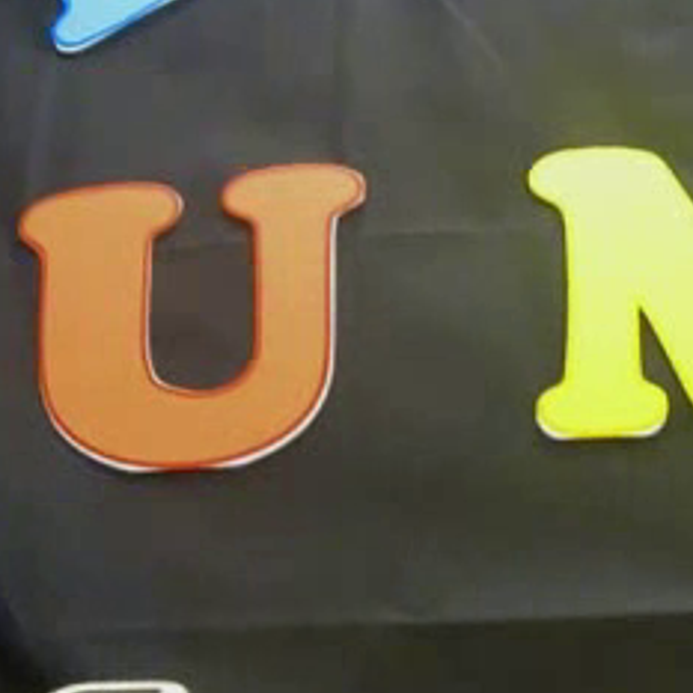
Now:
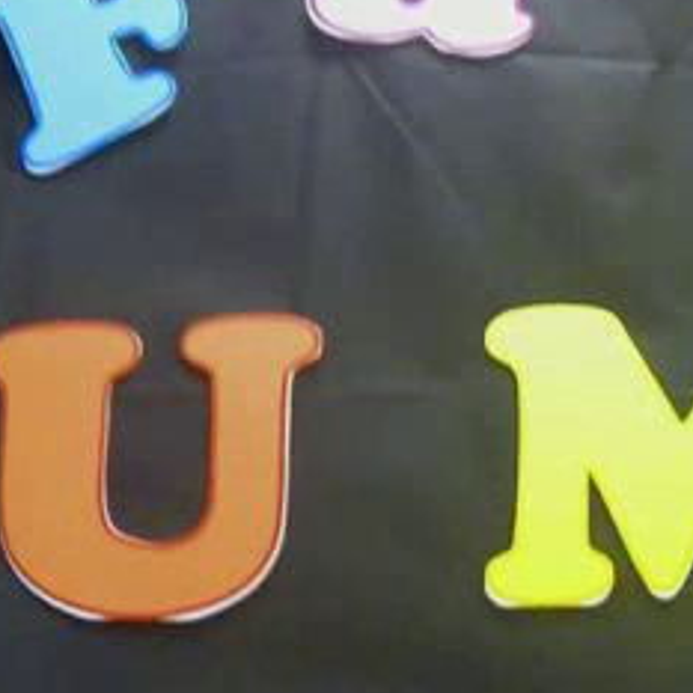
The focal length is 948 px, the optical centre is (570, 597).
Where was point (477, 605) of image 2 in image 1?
[529, 439]
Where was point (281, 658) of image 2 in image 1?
[330, 502]
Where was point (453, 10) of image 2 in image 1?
out of view
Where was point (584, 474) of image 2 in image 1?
[634, 308]
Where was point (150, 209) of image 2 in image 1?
[184, 79]
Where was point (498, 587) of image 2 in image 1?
[550, 420]
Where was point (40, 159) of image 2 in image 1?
[70, 39]
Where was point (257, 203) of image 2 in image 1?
[292, 66]
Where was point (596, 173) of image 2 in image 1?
[631, 29]
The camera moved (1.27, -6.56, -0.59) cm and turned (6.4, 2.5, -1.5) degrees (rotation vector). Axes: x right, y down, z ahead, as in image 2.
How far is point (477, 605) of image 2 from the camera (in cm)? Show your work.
Match in image 1: (529, 439)
Lens distortion: too large to triangulate
Depth ≈ 76.7 cm
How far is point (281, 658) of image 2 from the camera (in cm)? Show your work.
Match in image 1: (330, 502)
Lens distortion: too large to triangulate
Depth ≈ 74.6 cm
